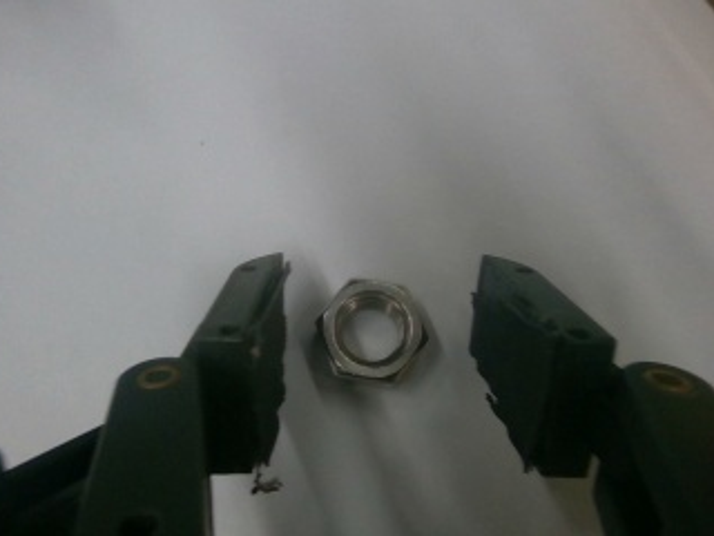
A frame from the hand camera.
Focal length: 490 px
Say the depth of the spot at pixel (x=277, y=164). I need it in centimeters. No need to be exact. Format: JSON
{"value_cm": 12}
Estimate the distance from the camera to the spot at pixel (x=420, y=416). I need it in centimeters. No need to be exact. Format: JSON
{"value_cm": 11}
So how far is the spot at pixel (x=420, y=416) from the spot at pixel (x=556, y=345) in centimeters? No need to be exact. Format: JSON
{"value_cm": 5}
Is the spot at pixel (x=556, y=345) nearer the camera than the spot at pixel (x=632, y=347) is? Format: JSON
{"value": true}
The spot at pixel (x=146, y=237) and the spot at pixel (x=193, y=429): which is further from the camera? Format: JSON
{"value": "spot at pixel (x=146, y=237)"}
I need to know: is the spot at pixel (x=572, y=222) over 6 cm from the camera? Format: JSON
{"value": true}
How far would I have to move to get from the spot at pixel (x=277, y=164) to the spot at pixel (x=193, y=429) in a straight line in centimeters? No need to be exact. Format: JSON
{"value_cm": 8}
